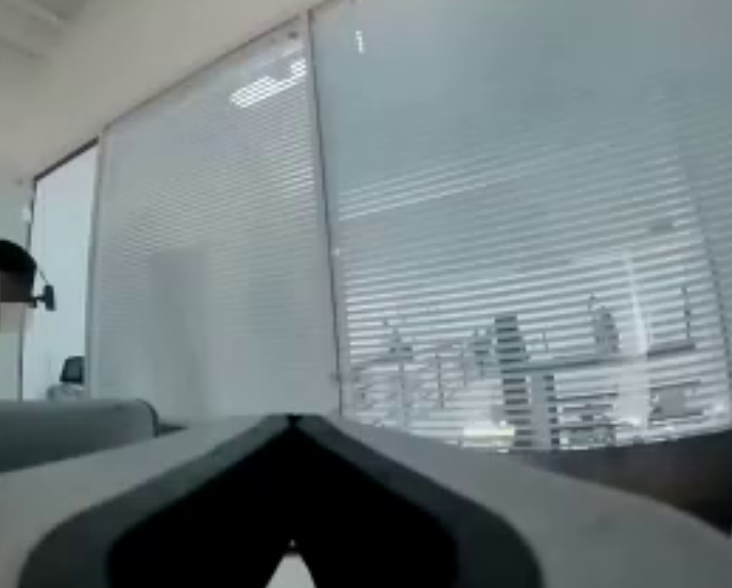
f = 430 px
Q1. Which sits further from the lens, the surface at <230, 120> or the surface at <586, 106>?
A1. the surface at <230, 120>

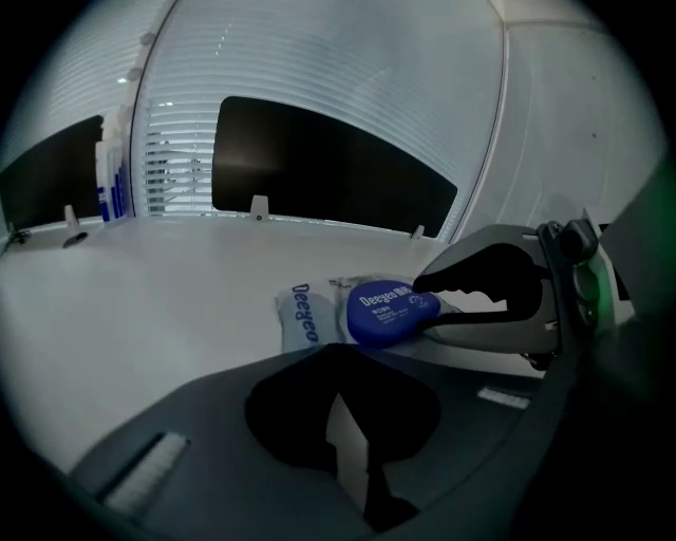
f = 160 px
Q2. Which sits further from the lens, the surface at <235, 286> or the surface at <423, 311>?
A2. the surface at <235, 286>

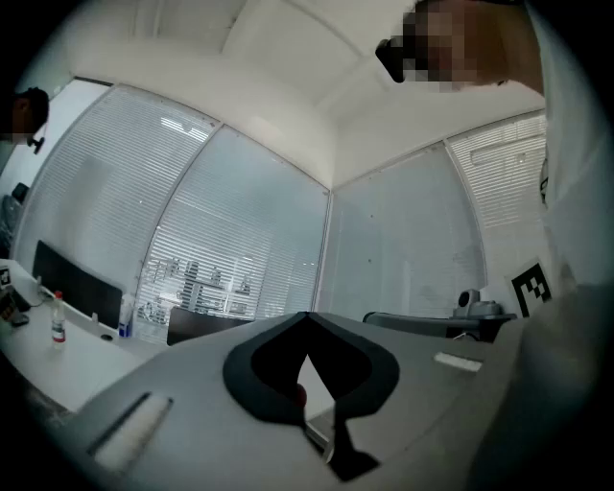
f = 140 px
Q3. Which sits further from the lens, the surface at <282, 293> or the surface at <334, 119>?
A3. the surface at <334, 119>

